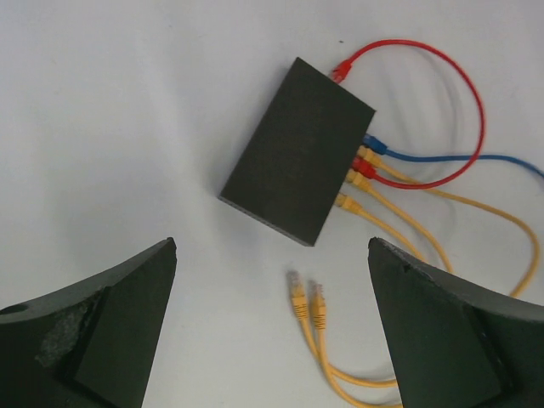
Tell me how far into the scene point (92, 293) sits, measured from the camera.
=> The depth is 8.7 centimetres.
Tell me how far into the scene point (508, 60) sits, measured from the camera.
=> The depth is 44.3 centimetres.
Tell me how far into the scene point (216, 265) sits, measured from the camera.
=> The depth is 30.5 centimetres.
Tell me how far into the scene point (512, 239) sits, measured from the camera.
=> The depth is 41.4 centimetres.
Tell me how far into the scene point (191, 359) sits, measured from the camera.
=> The depth is 29.2 centimetres.
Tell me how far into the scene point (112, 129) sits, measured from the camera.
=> The depth is 28.9 centimetres.
